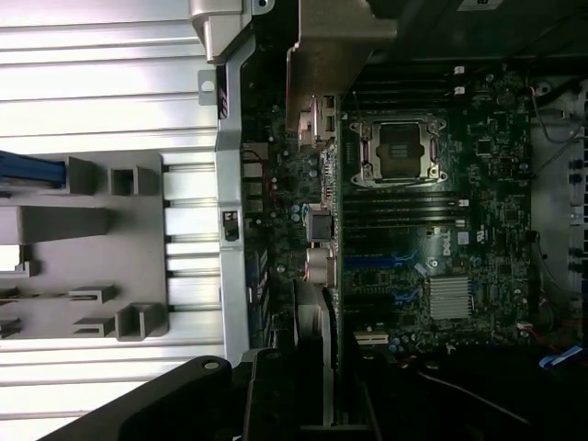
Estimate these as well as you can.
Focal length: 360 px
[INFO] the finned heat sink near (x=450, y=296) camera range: 15 inches
